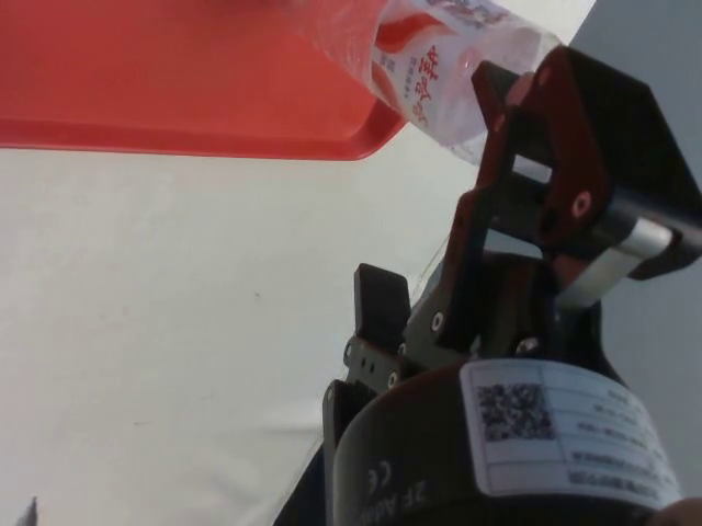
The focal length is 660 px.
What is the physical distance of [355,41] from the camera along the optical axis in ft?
1.074

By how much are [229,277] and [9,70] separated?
0.852ft

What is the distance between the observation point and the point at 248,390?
0.705 m

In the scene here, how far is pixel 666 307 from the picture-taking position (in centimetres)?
101.4

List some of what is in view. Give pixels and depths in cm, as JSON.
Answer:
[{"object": "labelled bottle", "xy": [427, 55], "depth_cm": 29.6}, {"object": "tray", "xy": [166, 89], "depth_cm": 39.0}]

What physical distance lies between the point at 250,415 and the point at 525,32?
1.844ft

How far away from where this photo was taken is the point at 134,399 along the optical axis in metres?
0.581

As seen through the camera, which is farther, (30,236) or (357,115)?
(357,115)

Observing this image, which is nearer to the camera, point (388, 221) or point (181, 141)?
point (181, 141)

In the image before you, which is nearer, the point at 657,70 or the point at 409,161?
the point at 409,161

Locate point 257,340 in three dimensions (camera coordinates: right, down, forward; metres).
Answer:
(-0.093, 0.064, 0.650)

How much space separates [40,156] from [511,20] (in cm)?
25.7

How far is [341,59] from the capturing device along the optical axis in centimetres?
34.8

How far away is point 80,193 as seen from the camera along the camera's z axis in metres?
0.403

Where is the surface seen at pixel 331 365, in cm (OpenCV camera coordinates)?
(-2.5, 10.9, 80.0)

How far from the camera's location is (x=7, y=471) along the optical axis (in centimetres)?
53.2

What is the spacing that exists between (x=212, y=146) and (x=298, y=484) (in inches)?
27.23

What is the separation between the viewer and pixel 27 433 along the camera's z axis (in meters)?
0.517
